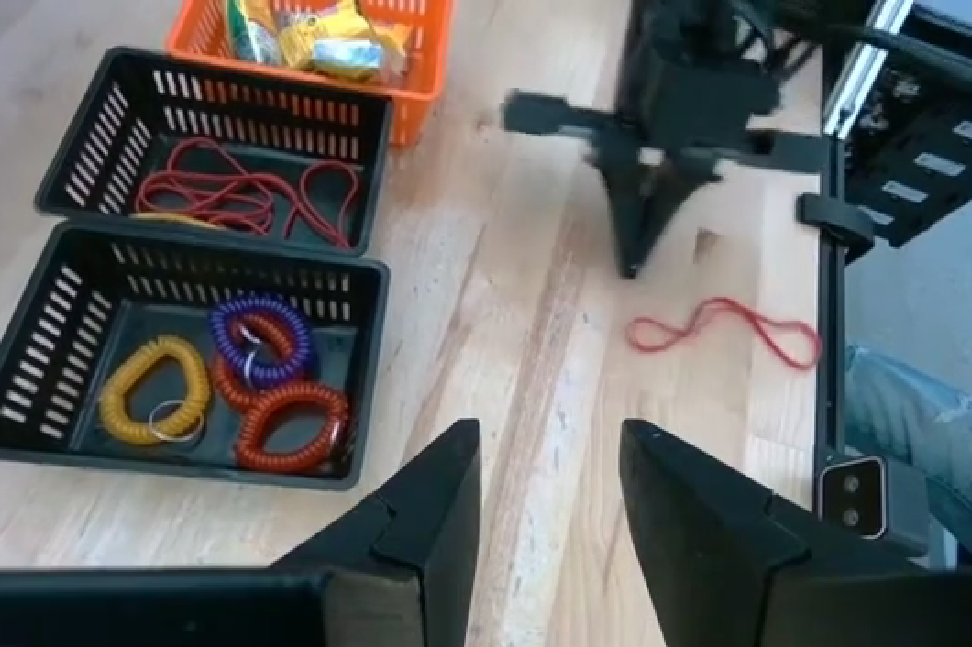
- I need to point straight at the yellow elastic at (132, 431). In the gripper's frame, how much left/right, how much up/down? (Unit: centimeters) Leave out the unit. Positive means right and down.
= -18.3, 8.3
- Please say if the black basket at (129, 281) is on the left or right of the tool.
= left
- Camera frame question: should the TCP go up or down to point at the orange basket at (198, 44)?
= up
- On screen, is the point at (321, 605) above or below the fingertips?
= below
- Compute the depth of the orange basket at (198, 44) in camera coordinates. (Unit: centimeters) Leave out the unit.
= 34.5
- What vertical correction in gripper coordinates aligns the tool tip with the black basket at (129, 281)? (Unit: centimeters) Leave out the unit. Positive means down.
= 2.2
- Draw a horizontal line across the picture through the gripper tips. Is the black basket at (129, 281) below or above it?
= above
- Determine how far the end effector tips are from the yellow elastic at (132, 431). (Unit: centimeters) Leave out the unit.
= 25.1
